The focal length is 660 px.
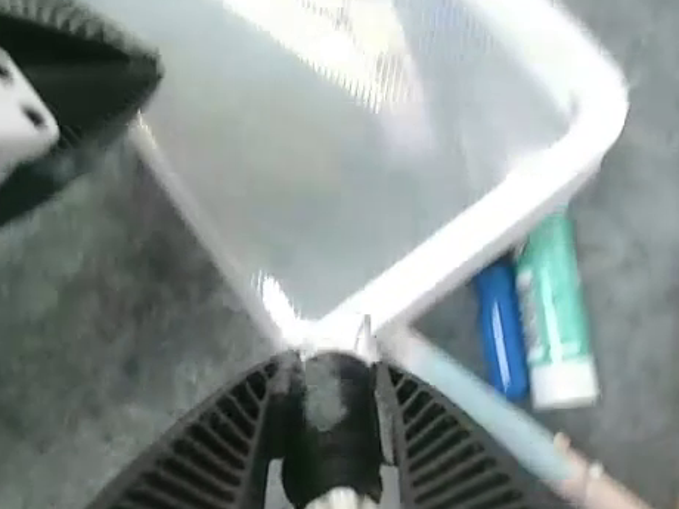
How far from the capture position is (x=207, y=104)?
0.248 m

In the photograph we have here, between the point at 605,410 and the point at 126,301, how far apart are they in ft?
0.539

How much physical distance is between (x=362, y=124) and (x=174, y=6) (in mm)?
87

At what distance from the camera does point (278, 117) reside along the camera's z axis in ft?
0.806

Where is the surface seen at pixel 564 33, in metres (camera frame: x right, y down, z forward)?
(0.073, -0.071, 0.213)

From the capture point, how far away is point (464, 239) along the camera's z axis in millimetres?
190

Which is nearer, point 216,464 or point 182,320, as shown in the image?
point 216,464

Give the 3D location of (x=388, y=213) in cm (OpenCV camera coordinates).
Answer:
(1.7, -1.5, 23.3)

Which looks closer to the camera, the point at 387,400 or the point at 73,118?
the point at 387,400

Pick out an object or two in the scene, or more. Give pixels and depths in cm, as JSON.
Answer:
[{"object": "blue tube", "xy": [498, 331], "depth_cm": 21.4}, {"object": "pouch", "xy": [483, 106], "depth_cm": 23.2}]

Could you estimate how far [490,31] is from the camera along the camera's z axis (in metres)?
0.226

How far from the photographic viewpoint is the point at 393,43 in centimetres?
25.0

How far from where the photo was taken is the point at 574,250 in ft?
0.763

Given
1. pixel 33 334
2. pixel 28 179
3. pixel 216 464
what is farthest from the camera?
pixel 33 334

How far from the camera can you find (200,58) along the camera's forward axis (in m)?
0.254

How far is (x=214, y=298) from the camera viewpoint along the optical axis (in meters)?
0.225

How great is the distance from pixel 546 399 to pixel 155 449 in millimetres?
136

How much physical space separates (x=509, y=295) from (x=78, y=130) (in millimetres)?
136
